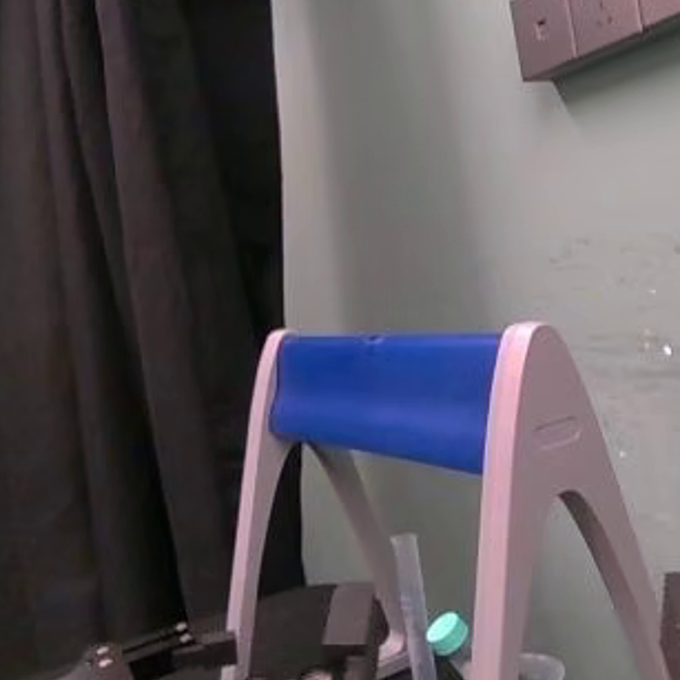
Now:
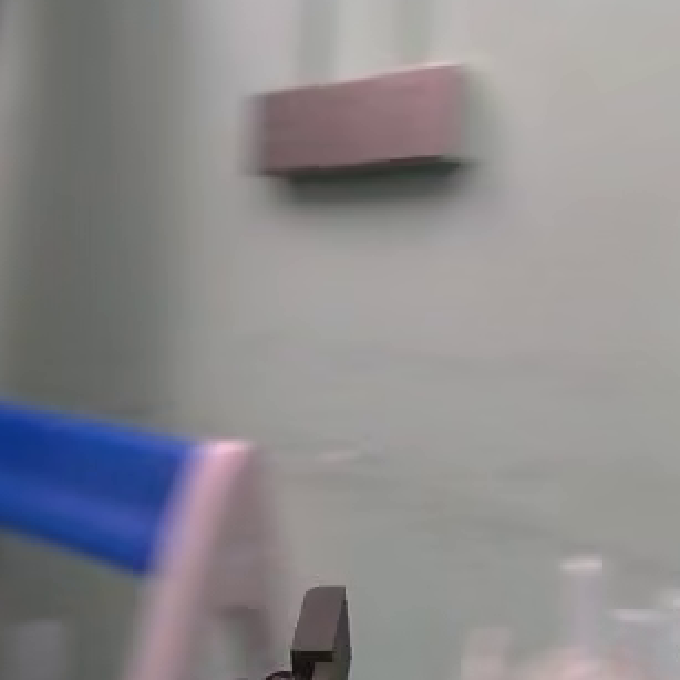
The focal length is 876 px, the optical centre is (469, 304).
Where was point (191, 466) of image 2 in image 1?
[499, 355]
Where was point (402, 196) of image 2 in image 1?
[676, 60]
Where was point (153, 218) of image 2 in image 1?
[441, 155]
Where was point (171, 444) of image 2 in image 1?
[480, 339]
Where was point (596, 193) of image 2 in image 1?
out of view
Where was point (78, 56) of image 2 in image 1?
[345, 23]
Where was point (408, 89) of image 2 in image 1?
out of view
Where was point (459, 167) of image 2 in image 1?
out of view
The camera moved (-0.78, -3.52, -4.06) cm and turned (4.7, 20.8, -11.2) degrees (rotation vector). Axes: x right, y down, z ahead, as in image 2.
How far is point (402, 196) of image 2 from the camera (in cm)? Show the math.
In image 1: (676, 60)
Lens distortion: small
Corrected for the turn = (676, 60) rotated by (-4.7, -20.8, 11.2) degrees = (389, 154)
Disparity in y = 154 - 196 = -42 px
Pixels from centre = 154 - 304 = -150 px
Depth = (focal length × move down - pixels from centre × move ahead) / disparity = (876 × (-3.52) - (-150) × (-4.06)) / (-42) = (-3083.52 - 609) / (-42) = -3692.52 / (-42) = 87.9 cm
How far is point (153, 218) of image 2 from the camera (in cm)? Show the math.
In image 1: (441, 155)
Lens distortion: small
Corrected for the turn = (441, 155) rotated by (-4.7, -20.8, 11.2) degrees = (134, 185)
Disparity in y = 185 - 218 = -33 px
Pixels from centre = 185 - 304 = -119 px
Depth = (focal length × move down - pixels from centre × move ahead) / disparity = (876 × (-3.52) - (-119) × (-4.06)) / (-33) = (-3083.52 - 483.14) / (-33) = -3566.66 / (-33) = 108.1 cm
